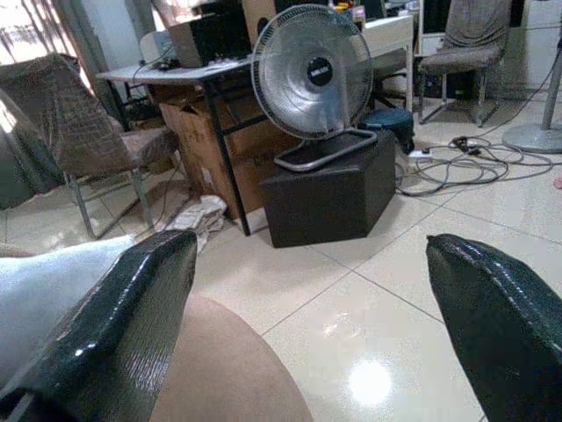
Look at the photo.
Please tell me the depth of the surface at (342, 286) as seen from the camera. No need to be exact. 113 cm
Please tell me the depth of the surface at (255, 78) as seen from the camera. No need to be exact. 114 cm
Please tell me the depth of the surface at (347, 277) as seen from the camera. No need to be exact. 116 cm
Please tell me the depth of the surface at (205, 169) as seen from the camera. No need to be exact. 159 cm
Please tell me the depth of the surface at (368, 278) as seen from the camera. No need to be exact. 114 cm
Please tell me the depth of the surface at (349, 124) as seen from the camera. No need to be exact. 128 cm
